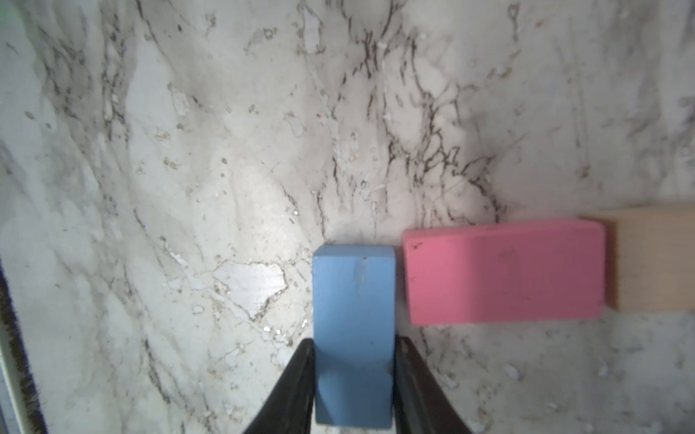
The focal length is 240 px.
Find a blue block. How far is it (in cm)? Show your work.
Pixel: (353, 270)
Edges: (314, 336), (394, 337)
Apparent span = √((394 − 314)² + (337 − 336)²) = 80 px
Physical span ≈ 2.8 cm
Depth = focal length × physical span ÷ apparent span = 240 × 2.8 ÷ 80 = 8.4 cm
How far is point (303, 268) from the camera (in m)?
0.100
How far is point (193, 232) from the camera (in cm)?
10.3
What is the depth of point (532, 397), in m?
0.097
